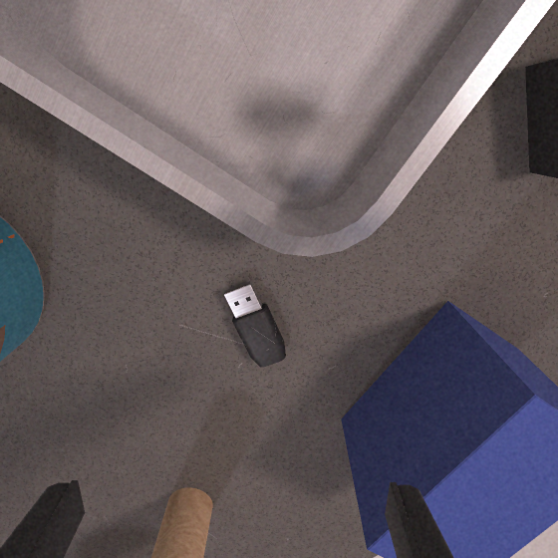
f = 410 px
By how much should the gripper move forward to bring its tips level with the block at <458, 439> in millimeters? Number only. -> 34
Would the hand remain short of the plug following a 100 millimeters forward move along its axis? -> No.
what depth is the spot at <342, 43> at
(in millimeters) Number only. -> 137
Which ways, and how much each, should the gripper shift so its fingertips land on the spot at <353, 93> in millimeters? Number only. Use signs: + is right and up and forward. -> +36, +85, +91
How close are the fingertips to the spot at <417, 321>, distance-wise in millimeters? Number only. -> 116
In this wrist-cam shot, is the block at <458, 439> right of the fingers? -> Yes.
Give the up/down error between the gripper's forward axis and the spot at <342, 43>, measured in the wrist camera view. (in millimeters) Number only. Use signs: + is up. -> +100
